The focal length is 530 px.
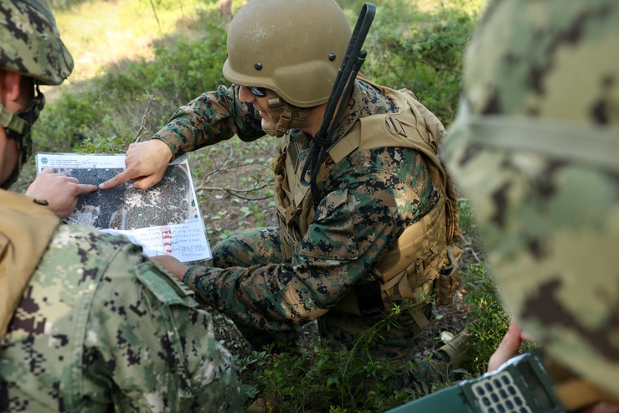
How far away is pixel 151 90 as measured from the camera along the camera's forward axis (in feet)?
21.9

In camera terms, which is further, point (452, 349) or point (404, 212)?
point (452, 349)

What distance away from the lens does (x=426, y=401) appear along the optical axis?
1.36 meters

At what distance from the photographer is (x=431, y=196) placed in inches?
106

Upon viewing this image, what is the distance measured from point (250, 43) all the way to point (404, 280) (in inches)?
54.8

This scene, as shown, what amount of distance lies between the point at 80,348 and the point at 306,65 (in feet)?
5.38

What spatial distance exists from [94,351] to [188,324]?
0.97ft

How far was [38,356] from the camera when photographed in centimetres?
130

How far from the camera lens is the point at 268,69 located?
2.51 m

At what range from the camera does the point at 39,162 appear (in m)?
2.56

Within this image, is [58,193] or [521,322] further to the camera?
[58,193]

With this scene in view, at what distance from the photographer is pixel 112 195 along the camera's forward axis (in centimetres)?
265

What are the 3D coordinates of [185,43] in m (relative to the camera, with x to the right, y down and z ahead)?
(-1.84, -2.41, 7.95)

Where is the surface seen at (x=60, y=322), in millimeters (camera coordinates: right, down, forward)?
(-619, 290, 1306)

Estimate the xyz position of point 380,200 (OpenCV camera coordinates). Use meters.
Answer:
(0.33, -0.03, 2.42)

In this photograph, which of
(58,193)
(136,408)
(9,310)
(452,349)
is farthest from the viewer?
(452,349)

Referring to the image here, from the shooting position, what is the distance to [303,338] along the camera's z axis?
3.42m

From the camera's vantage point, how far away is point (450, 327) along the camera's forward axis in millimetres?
3504

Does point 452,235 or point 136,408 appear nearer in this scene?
point 136,408

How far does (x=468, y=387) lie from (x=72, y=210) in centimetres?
190

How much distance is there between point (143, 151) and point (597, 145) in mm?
2359

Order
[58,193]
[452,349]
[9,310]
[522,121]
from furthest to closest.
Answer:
[452,349] > [58,193] > [9,310] > [522,121]

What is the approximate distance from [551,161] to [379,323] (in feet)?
6.15
